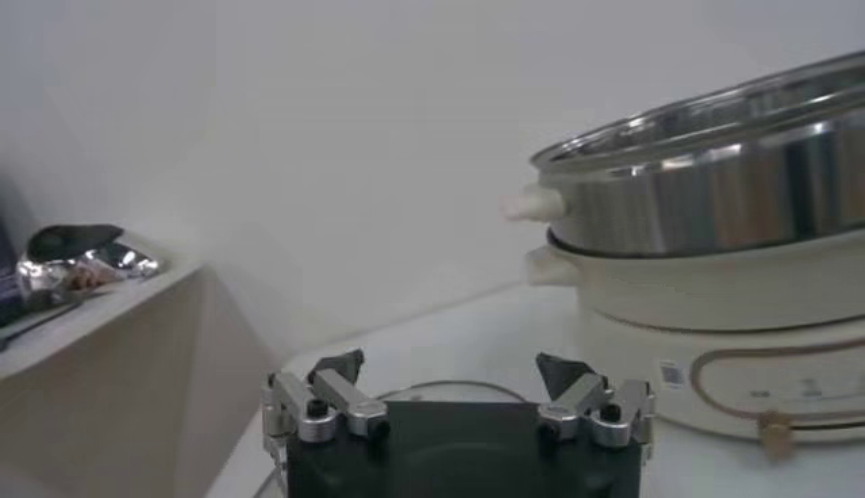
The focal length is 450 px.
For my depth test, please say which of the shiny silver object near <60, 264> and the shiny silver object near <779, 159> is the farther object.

the shiny silver object near <60, 264>

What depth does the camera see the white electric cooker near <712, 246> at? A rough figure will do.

approximately 10 in

